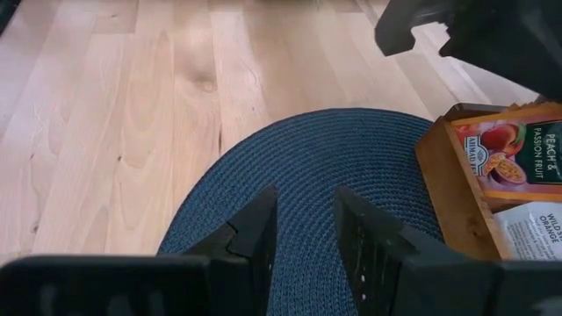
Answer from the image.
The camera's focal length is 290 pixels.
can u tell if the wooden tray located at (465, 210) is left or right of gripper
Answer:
Right for the wooden tray located at (465, 210).
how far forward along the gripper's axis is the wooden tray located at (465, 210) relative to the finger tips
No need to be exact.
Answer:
Around 9 centimeters to go.
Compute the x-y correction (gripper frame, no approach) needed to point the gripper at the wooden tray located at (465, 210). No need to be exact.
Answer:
Move 13 centimeters right and 6 centimeters down.
